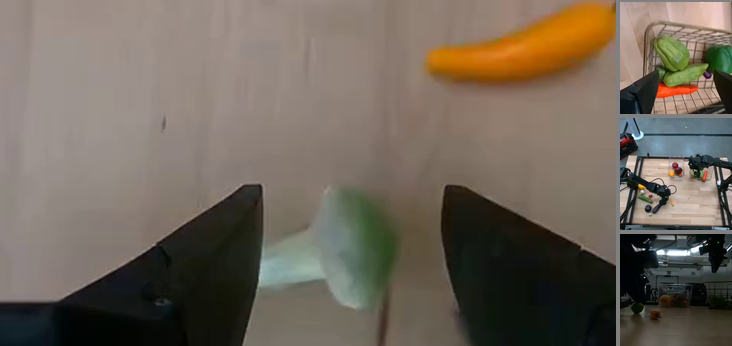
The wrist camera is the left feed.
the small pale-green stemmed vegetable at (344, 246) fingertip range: 0.4 in
